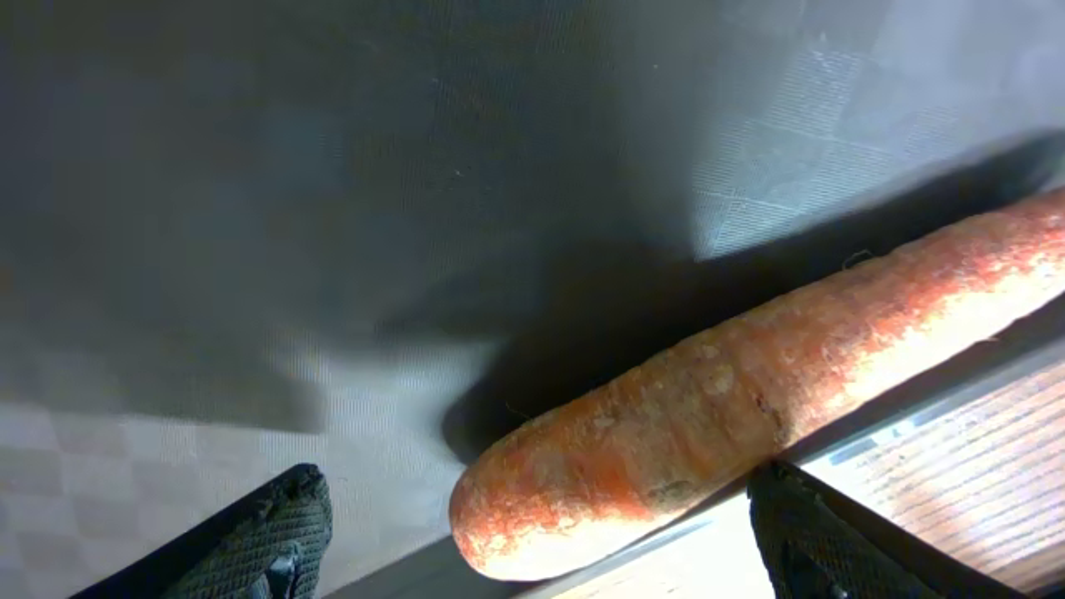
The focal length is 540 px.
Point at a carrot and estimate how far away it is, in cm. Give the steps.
Location: (731, 423)
Edges: (734, 318), (798, 439)
Size in the image = √((798 - 734)² + (439 - 318)²) = 137 px
Physical size ≈ 2.2 cm
Depth = focal length · physical size / size in the image = 540 · 2.2 / 137 = 8.7 cm
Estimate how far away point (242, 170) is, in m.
0.083
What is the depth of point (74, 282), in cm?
9.0
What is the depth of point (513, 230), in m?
0.092
